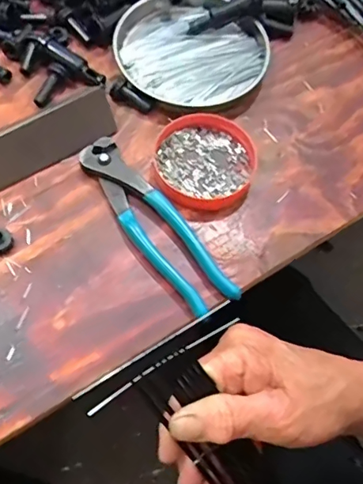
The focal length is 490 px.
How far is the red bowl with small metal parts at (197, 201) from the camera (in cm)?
39.5
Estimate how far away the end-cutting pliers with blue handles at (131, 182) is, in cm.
37.4
